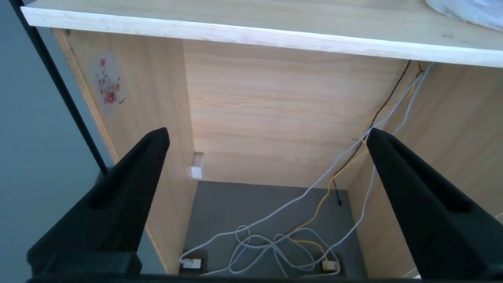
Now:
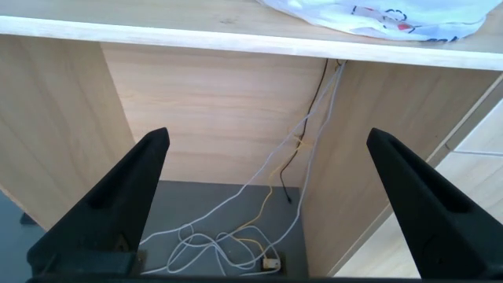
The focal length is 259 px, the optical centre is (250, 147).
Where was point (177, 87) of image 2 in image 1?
[249, 90]
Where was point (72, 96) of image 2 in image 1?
[166, 98]
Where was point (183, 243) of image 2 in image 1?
[242, 244]
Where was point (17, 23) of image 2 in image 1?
[199, 29]
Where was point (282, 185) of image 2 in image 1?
[335, 187]
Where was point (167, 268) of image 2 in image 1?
[229, 268]
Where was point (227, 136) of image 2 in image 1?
[288, 138]
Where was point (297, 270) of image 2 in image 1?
[356, 272]
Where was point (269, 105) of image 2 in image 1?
[337, 109]
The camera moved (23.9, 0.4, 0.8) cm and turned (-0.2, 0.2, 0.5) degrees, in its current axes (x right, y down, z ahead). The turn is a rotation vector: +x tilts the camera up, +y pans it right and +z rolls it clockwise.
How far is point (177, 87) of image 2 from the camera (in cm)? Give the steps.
In image 1: (249, 90)
Lens distortion: small
Without the rotation = (249, 90) rotated by (0.2, -0.2, -0.5) degrees = (248, 89)
Parallax in x = 248 - 177 = 71 px
Pixels from centre = 248 - 250 = -2 px
Depth = (focal length * move right - pixels from centre * move ahead) / parallax = (259 * 23.9 - (-2) * 0.8) / 71 = (6190.1 - (-1.6)) / 71 = 6191.7 / 71 = 87.2 cm
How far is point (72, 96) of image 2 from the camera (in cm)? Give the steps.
In image 1: (166, 98)
Lens distortion: small
Without the rotation = (166, 98) rotated by (0.2, -0.2, -0.5) degrees = (165, 98)
Parallax in x = 165 - 72 = 93 px
Pixels from centre = 165 - 250 = -85 px
Depth = (focal length * move right - pixels from centre * move ahead) / parallax = (259 * 23.9 - (-85) * 0.8) / 93 = (6190.1 - (-68)) / 93 = 6258.1 / 93 = 67.3 cm
